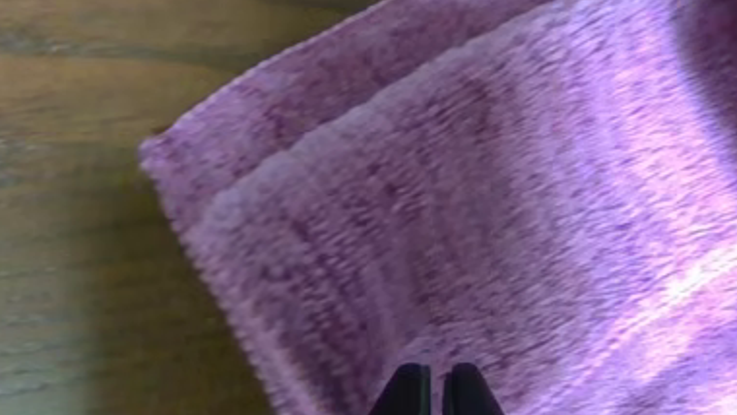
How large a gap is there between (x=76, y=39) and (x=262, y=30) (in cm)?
3.3

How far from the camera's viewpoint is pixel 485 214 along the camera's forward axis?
4.71 inches

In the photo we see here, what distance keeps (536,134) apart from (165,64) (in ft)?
0.234

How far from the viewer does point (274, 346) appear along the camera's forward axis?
0.380 feet

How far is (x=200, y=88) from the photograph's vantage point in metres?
0.120

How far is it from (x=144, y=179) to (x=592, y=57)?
0.089 m

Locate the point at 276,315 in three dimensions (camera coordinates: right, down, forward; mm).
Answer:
(-16, 19, 115)

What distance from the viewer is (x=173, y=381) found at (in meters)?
0.116

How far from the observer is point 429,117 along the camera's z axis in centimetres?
11.9

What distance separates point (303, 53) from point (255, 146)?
0.021 metres

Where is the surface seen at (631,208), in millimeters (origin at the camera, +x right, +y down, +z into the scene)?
(53, 0, 123)

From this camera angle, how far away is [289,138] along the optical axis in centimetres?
11.9

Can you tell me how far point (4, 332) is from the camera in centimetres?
11.1

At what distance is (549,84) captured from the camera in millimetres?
121

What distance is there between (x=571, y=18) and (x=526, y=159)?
3.1 cm

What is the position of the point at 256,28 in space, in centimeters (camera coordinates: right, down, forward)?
(-2.1, -3.5, 12.4)

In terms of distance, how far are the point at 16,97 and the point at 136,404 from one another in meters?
0.057

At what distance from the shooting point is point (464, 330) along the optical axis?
0.389ft
